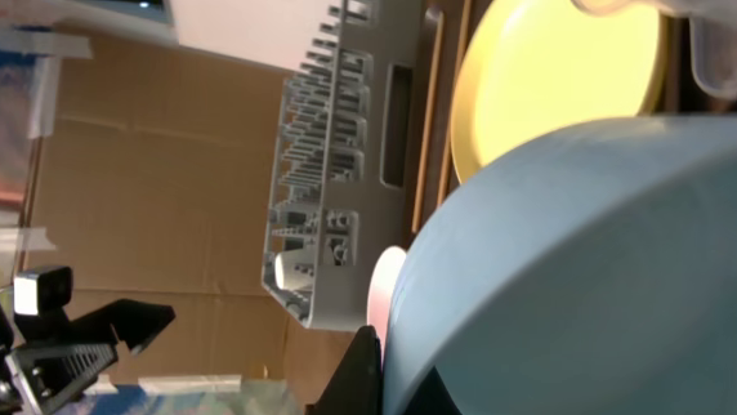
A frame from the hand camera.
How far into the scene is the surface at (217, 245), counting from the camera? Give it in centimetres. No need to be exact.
105 cm
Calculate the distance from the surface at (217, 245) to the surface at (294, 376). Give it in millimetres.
371 mm
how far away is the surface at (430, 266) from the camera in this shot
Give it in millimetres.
85 mm
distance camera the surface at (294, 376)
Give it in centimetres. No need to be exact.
96 cm
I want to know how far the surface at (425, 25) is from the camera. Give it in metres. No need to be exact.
0.48 m
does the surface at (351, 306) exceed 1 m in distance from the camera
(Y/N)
N
